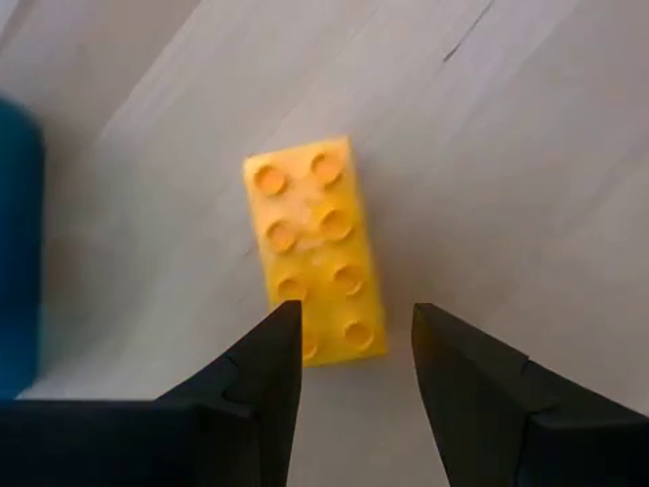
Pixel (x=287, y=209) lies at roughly 126 millimeters from the camera.
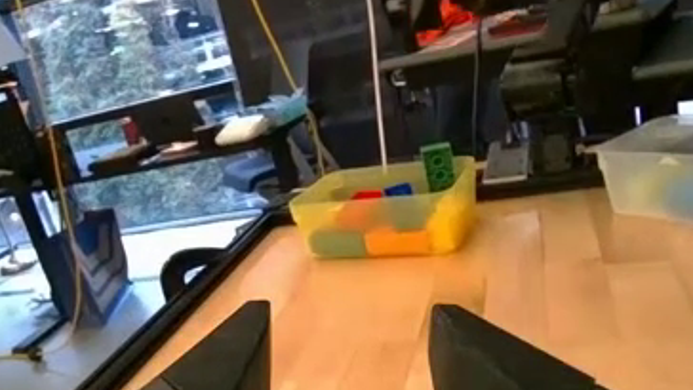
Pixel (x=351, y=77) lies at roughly 3102 millimeters from the camera.
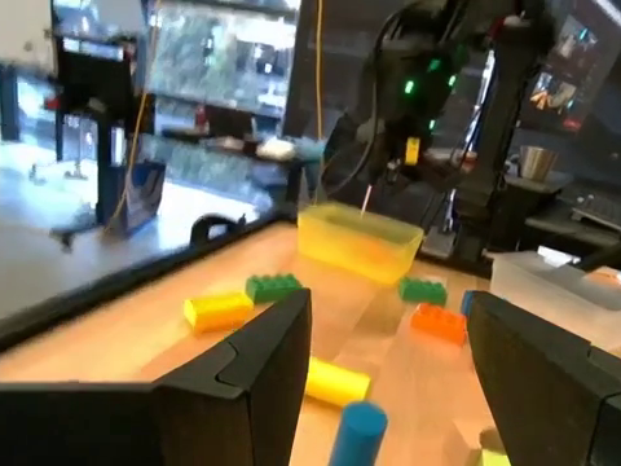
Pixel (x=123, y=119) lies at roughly 2368 millimeters from the camera.
